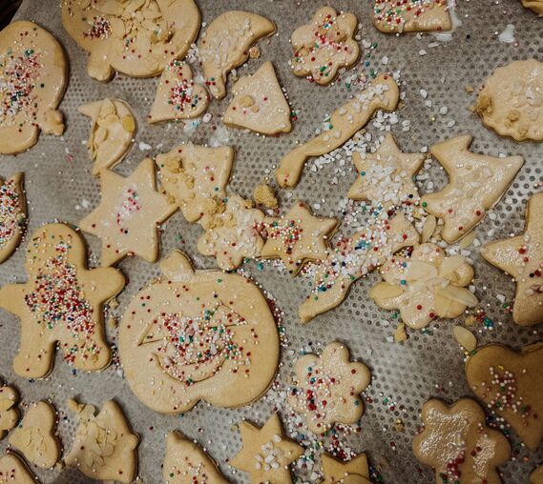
the cut-out cookie shape near (x=198, y=339) width across: 0.08 meters
longest side of the star-shaped cookie near (x=524, y=264): 0.06 meters
the flower-shaped cookie near (x=425, y=286) range from camera: 0.38 meters
the flower-shaped cookie near (x=425, y=286) span across: 0.05 meters
the star-shaped cookie near (x=524, y=264) distance from lens: 0.37 meters
range to the cut-out cookie shape near (x=198, y=339): 0.42 meters
